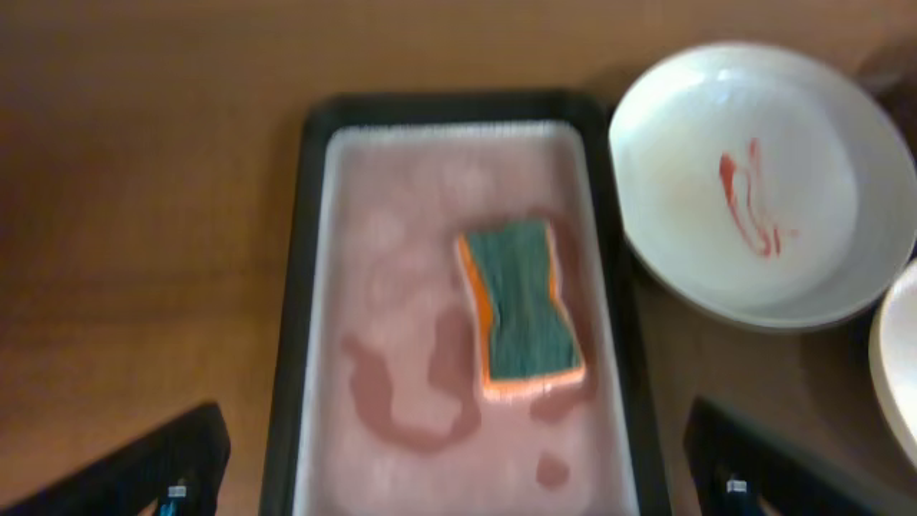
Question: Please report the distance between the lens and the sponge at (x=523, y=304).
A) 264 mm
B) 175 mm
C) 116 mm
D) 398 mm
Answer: A)

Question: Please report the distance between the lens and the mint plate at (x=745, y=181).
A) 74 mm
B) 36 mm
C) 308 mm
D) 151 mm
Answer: C)

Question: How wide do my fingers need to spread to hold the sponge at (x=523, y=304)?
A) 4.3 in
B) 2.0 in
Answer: B)

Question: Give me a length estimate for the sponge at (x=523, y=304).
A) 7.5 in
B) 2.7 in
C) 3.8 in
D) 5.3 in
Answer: C)

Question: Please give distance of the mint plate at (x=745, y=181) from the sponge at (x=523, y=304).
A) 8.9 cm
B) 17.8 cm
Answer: B)

